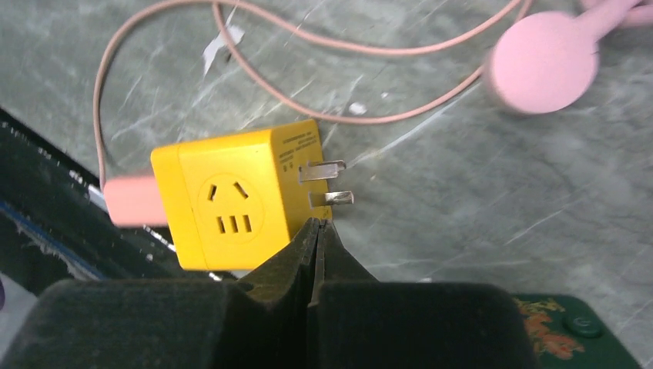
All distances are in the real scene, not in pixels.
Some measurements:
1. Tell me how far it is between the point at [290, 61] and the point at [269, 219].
9.0 cm
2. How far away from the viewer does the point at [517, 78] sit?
12.4 cm
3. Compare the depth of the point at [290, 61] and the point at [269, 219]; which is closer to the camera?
The point at [269, 219]
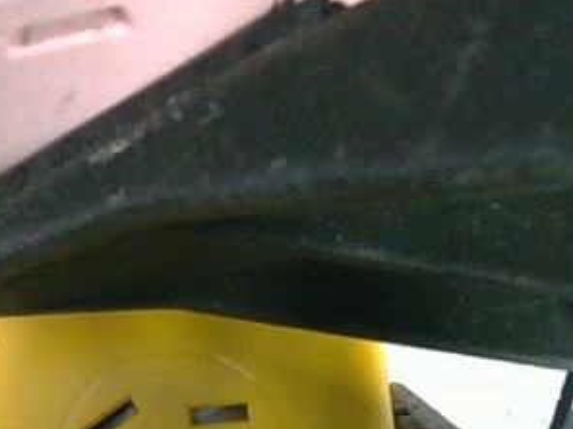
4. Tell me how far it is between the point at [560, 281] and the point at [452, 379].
28.2 cm
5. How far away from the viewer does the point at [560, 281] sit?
7.5 cm
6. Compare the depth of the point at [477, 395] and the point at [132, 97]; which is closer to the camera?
The point at [132, 97]
